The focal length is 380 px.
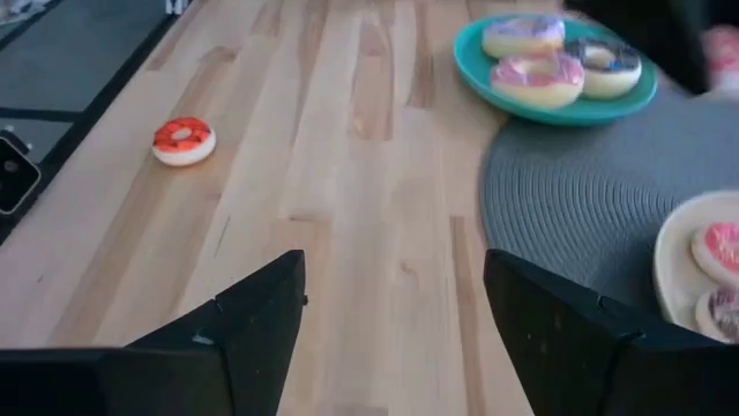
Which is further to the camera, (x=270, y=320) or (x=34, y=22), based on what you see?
(x=34, y=22)

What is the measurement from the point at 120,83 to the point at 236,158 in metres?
0.176

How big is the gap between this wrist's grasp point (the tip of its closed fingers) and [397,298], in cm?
14.3

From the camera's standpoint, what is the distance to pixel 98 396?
0.117 feet

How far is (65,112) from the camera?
1641 millimetres

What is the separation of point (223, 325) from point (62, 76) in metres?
2.366

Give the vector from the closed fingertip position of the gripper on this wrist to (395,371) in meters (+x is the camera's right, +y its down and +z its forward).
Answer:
(0.006, 0.077, 0.109)

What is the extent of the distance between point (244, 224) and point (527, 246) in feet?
0.680

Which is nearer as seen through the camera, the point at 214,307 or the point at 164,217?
the point at 214,307

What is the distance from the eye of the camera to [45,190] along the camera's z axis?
29.3cm

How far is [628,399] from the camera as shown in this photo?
0.057 metres

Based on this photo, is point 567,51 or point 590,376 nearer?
point 590,376

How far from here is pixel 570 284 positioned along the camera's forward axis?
0.081m

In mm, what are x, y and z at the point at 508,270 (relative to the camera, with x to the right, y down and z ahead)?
(34, 16, 92)

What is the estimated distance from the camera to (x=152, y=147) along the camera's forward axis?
30.4cm

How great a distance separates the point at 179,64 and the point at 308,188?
0.779 ft

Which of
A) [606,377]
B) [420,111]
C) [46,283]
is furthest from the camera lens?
[420,111]

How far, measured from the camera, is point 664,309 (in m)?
0.220

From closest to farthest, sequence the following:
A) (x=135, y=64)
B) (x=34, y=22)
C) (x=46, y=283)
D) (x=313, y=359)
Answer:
(x=313, y=359)
(x=46, y=283)
(x=135, y=64)
(x=34, y=22)

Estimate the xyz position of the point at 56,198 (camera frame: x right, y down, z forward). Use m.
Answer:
(-0.241, -0.006, 0.288)

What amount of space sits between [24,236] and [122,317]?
10.9cm

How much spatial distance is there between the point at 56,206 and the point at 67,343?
11.8 cm

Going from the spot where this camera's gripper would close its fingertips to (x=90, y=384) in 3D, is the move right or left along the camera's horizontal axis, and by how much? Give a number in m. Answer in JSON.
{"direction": "left", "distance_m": 0.037}

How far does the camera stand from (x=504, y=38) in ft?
1.281

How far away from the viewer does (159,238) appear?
269mm

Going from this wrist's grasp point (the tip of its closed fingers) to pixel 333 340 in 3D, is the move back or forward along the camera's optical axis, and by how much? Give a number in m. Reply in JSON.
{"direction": "forward", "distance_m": 0.118}

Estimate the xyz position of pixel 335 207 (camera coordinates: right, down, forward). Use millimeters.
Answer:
(-25, 1, 291)
